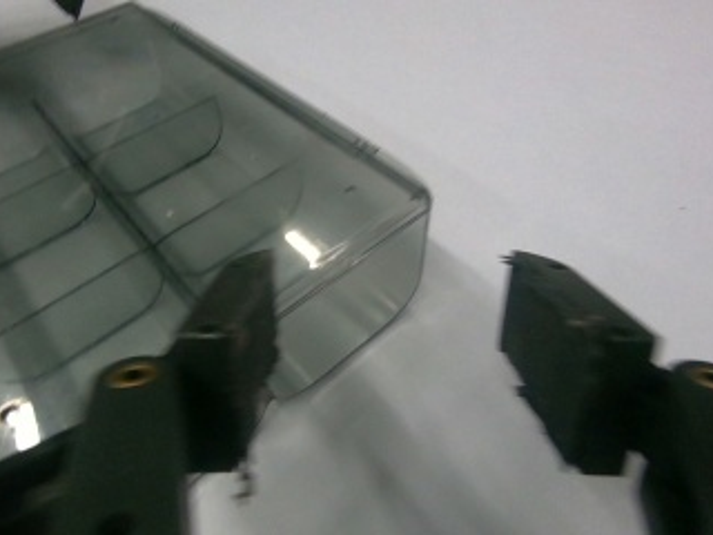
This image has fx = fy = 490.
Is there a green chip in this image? no
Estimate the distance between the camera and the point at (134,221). 0.193 m
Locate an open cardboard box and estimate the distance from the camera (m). no open cardboard box visible
